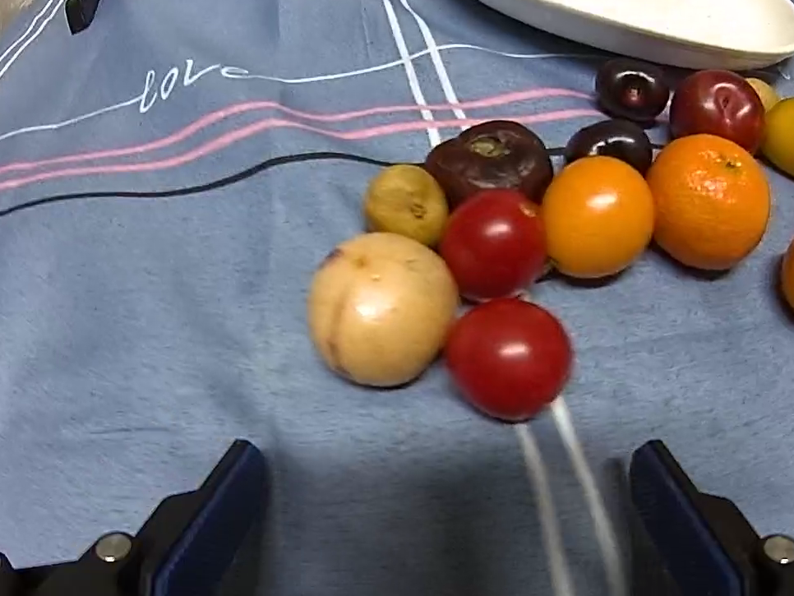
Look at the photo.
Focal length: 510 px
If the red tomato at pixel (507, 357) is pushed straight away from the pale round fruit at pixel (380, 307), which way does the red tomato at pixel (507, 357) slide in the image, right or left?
right
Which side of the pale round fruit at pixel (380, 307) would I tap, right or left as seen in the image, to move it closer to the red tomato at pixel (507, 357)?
left
